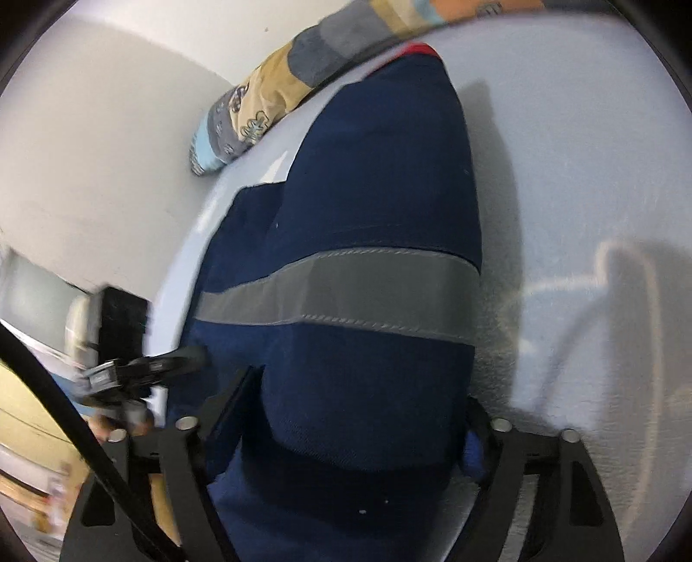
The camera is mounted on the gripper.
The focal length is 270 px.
distance from camera to the spot at pixel (322,504) - 6.8 cm
the spot at pixel (384,402) distance to camera - 7.4 cm
the spot at pixel (258,432) observed depth - 8.9 cm
depth of the spot at pixel (491,162) - 13.0 cm
the spot at pixel (329,408) camera depth - 7.7 cm
the spot at pixel (476,372) depth estimate - 10.2 cm
the spot at pixel (125,319) observed depth - 20.1 cm
